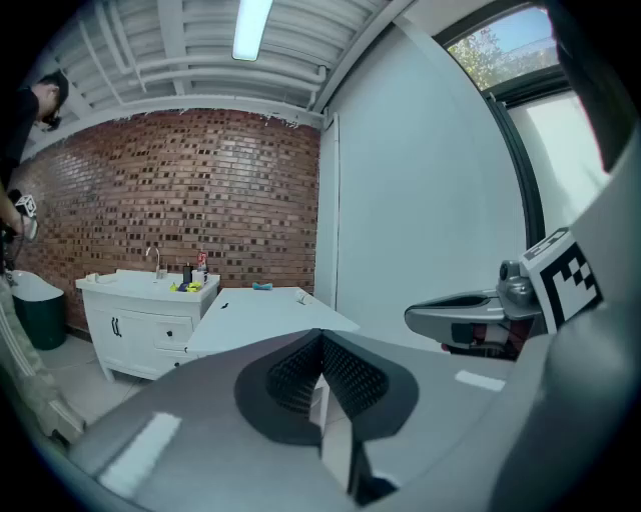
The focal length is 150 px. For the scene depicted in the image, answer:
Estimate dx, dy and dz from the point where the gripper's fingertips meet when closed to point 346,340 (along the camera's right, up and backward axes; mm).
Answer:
(8, 2, 26)

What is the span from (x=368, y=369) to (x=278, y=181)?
1.479m

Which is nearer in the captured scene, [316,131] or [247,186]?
[247,186]

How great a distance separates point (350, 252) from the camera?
0.947 m

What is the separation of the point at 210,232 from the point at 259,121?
1.214m

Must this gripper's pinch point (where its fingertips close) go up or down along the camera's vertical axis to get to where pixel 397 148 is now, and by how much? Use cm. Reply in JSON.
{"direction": "up", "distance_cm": 57.8}

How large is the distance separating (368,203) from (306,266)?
81.8 centimetres

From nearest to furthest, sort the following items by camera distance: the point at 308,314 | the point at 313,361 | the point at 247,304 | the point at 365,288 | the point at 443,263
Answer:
1. the point at 313,361
2. the point at 443,263
3. the point at 308,314
4. the point at 247,304
5. the point at 365,288

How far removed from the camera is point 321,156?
141.9cm

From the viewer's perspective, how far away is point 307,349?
3.20 inches

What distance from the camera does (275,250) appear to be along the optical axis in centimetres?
128.1

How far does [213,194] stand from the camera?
3.445 feet

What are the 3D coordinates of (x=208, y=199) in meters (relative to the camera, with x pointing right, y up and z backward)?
(-0.916, 0.463, -1.036)

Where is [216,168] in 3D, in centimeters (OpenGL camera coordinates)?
(-88.9, 75.2, -104.4)

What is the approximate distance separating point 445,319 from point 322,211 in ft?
4.353

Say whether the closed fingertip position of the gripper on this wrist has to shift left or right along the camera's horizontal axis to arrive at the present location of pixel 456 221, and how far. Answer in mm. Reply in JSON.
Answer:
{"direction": "right", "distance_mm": 444}

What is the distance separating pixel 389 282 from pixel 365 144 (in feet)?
2.774

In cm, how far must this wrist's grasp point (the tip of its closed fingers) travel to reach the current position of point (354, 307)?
83.7

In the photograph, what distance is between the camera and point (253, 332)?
1.501 ft

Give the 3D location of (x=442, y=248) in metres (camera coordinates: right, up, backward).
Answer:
(0.425, 0.025, -0.443)

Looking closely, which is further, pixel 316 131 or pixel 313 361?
pixel 316 131

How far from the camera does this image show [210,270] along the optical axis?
41.68 inches

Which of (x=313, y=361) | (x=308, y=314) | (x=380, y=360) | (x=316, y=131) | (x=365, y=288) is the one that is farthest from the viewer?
(x=316, y=131)

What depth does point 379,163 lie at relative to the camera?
717 millimetres

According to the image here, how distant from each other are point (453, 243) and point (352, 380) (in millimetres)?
556

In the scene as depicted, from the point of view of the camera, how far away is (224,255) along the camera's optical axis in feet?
3.628

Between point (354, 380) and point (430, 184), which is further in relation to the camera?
point (430, 184)
